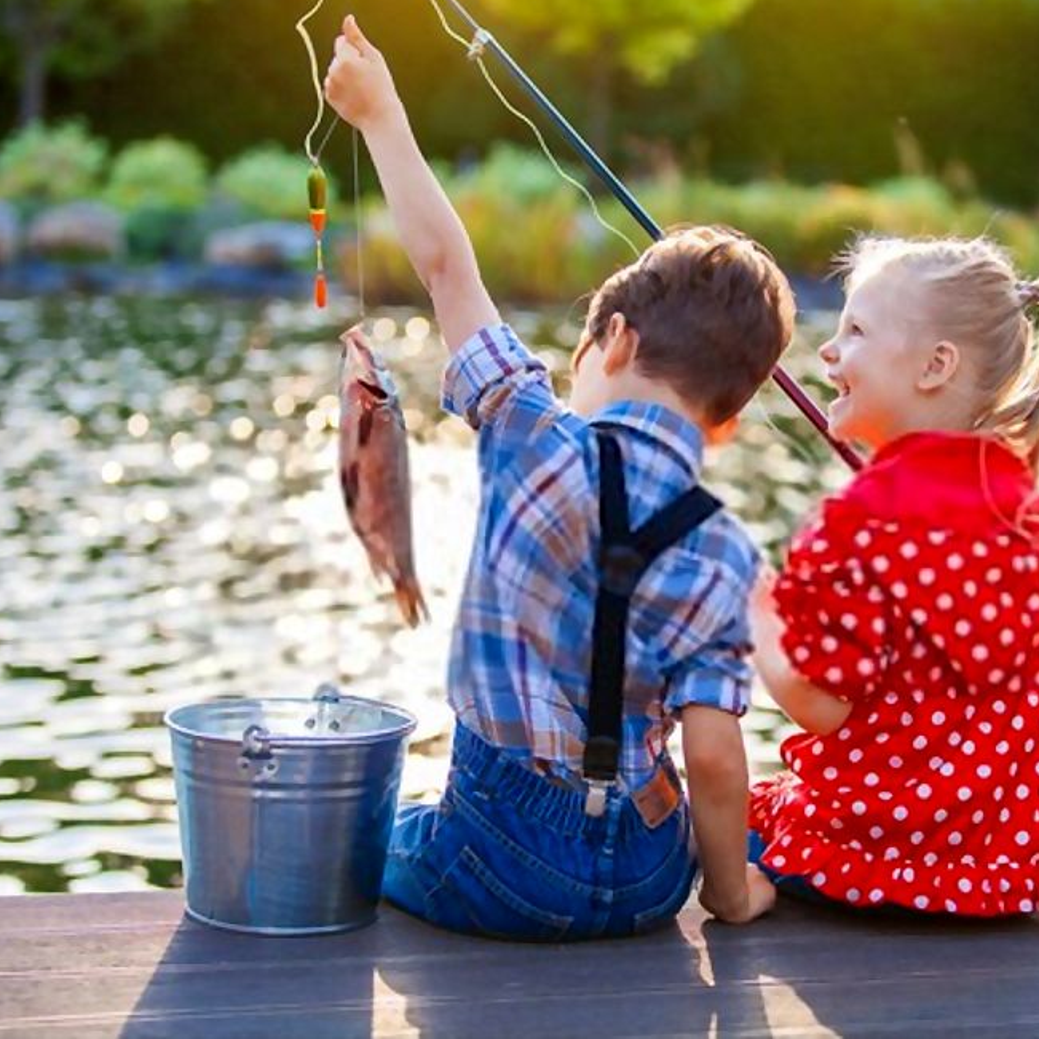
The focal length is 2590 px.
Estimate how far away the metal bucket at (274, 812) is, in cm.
292.2
